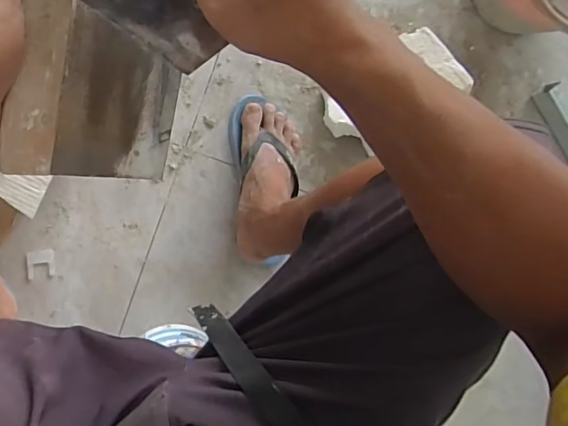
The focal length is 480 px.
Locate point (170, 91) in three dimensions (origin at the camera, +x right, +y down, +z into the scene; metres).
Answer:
(-0.081, -0.086, 0.326)

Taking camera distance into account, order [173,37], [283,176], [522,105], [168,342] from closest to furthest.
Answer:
[173,37] → [168,342] → [283,176] → [522,105]

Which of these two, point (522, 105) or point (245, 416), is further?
point (522, 105)

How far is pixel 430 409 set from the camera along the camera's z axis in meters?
0.414

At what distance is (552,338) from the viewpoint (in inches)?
12.70

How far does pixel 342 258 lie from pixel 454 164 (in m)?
0.149

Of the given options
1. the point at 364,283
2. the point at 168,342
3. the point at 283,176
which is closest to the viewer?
the point at 364,283

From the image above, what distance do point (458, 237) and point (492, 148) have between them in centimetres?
5.4

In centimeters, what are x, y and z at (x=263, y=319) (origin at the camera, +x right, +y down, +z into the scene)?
(-2.1, 9.2, 44.1)

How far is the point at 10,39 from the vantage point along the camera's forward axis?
0.230m

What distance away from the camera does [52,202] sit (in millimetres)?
666

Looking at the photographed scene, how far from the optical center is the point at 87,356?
46.9cm

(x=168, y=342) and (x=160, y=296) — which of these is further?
(x=160, y=296)

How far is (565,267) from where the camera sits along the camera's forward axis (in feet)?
0.989

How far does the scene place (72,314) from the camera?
27.01 inches

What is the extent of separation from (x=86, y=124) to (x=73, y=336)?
277 millimetres

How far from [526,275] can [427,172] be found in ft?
0.307

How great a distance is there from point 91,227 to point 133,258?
79mm

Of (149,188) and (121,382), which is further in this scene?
(149,188)

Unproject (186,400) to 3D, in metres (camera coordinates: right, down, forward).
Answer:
(-0.078, 0.144, 0.385)

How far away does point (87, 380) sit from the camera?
45.0cm

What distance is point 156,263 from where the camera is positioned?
0.720m

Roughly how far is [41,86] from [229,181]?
485 mm
